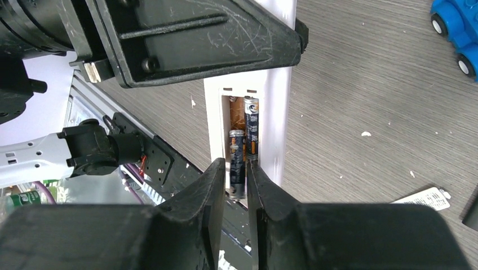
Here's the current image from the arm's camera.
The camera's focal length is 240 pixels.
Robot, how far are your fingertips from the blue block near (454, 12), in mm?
247
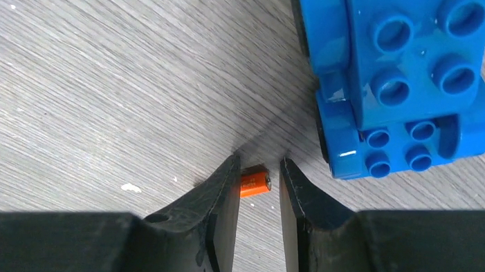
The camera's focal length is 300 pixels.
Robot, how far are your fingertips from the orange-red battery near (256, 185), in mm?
13
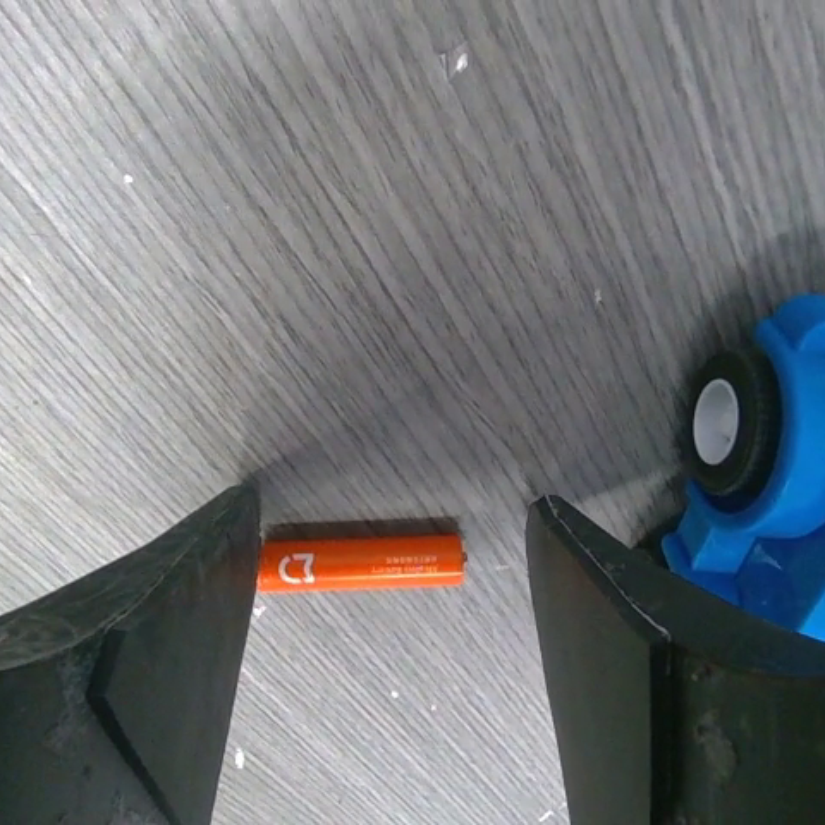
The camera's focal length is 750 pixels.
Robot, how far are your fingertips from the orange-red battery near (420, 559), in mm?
16
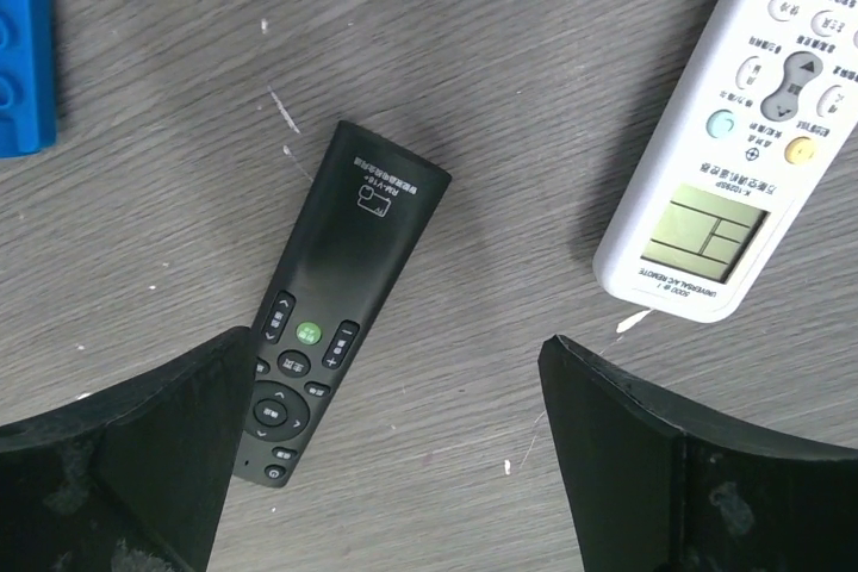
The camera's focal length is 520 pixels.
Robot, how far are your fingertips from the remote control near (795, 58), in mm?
134
